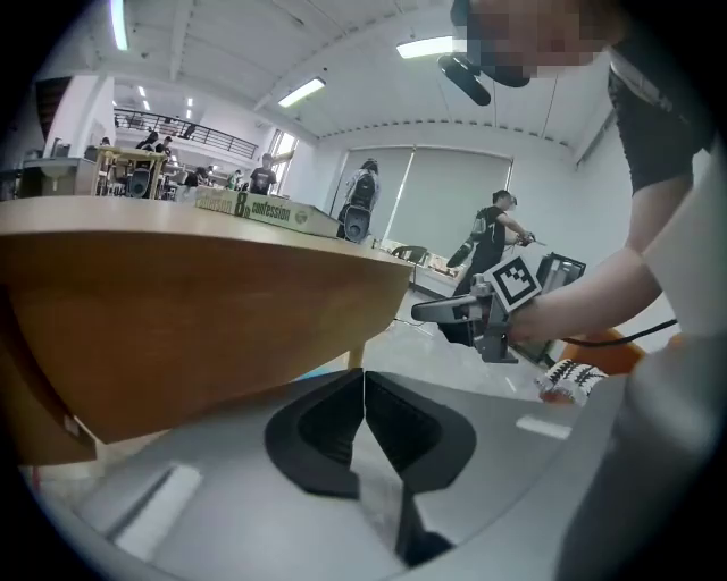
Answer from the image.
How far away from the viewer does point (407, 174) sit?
2.75 m

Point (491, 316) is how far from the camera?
0.21 m

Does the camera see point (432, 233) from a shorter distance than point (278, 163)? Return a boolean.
true

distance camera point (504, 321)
0.20 m

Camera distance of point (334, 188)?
3.67 m

